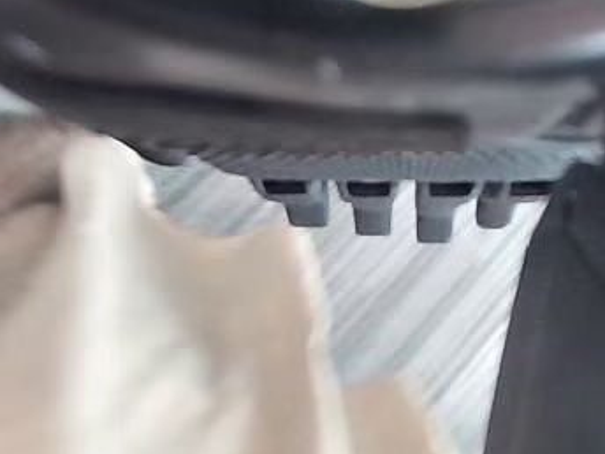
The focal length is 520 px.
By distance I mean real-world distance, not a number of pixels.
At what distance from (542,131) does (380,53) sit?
2.1cm

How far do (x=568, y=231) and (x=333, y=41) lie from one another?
33 millimetres

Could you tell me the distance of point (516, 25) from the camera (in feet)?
0.158

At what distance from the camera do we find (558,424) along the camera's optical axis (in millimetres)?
53

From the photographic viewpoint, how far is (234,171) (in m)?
0.092

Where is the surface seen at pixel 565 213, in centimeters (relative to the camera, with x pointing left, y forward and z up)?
(-3.0, 5.6, 0.2)

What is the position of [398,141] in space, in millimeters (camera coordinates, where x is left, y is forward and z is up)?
(-12, 65, 11)

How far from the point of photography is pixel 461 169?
81 millimetres

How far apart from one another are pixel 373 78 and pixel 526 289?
0.031 metres

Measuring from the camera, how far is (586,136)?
0.055m

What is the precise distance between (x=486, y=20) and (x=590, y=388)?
3.9 centimetres

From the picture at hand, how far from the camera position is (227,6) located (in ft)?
0.176

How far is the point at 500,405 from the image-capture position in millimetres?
64

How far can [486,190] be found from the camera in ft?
0.328

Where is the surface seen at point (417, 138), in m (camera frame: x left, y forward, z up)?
(-0.014, 0.063, 0.011)

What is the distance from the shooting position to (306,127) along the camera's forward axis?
0.065 metres

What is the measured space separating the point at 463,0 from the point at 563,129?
1.9 cm
